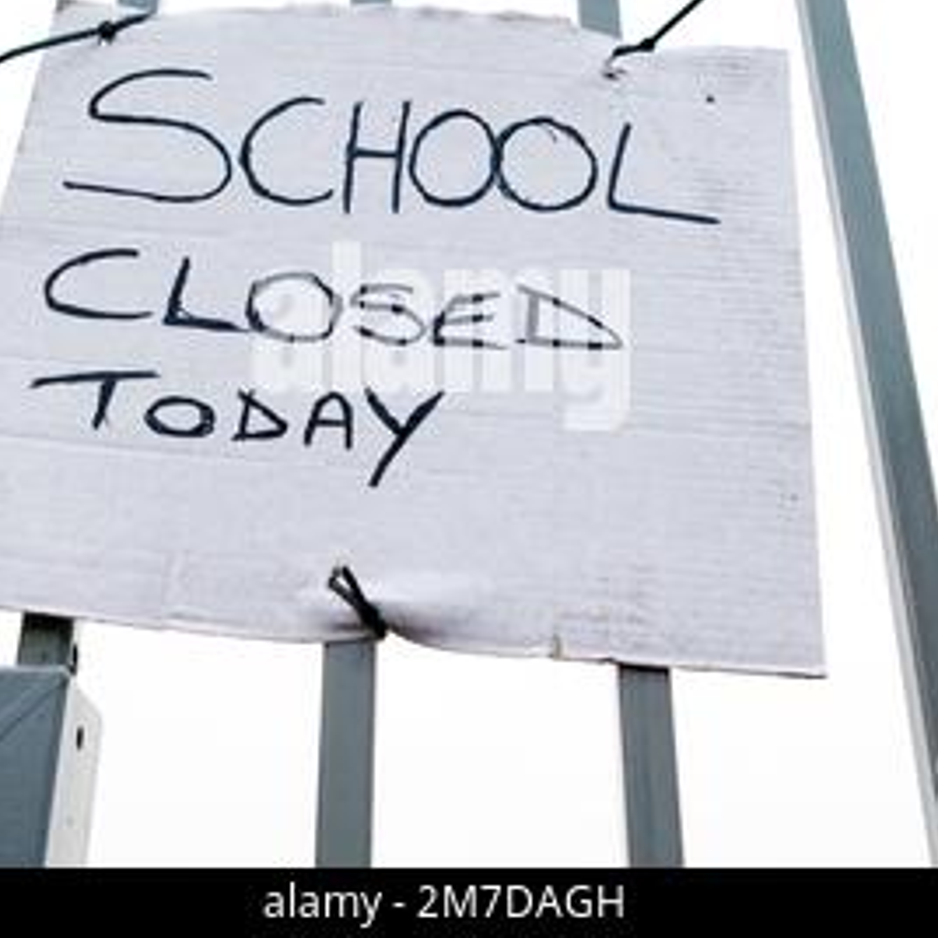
In the real scene, the vertical metal bar at [348, 757] and the black cable tie at [71, 36] are separated by 44.0 centimeters, point to point.
From the lens, the vertical metal bar at [348, 757] is about 75.0 centimeters away.
The distance from the camera to the black cable tie at [71, 36] comes out to 91.9 centimeters.
The camera depth at the white paper sign at [390, 341] is 83.3 centimeters.
